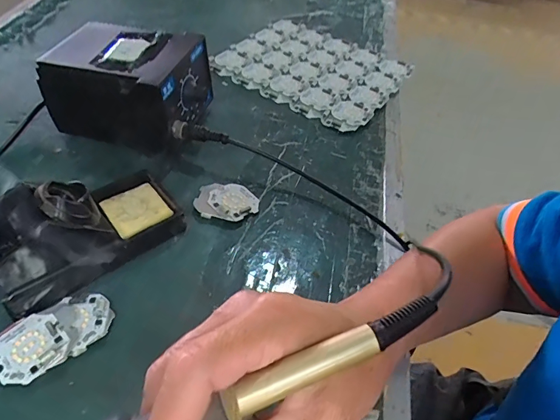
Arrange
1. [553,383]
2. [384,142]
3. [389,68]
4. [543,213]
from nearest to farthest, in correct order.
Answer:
[553,383] → [543,213] → [384,142] → [389,68]

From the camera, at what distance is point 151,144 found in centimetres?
42.9

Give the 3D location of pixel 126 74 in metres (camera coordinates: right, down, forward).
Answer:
(-0.144, -0.126, 0.380)

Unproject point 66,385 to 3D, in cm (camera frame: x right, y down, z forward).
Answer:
(-14.8, 12.2, 28.3)

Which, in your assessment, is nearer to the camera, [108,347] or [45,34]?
[108,347]

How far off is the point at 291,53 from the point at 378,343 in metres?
0.52

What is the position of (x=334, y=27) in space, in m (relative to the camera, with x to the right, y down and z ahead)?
(0.092, -0.305, 0.680)

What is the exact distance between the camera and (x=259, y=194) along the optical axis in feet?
1.39

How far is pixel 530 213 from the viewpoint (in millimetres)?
297

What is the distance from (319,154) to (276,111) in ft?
0.29

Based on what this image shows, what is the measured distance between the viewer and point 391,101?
1.756 feet

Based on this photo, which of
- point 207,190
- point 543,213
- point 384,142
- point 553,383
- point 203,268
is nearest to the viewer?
point 553,383

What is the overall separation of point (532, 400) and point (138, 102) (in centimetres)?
39.6

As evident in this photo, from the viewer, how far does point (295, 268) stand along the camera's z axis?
367 mm

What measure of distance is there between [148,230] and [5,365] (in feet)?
0.46

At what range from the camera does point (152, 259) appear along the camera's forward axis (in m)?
0.35

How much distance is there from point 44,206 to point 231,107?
10.92 inches

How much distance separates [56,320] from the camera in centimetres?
30.4

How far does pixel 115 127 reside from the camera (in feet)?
1.40

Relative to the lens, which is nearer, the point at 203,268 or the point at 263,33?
the point at 203,268

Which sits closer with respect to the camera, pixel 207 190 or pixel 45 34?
pixel 207 190

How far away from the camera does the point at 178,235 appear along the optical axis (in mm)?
373

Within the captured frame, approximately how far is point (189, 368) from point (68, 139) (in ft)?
1.27
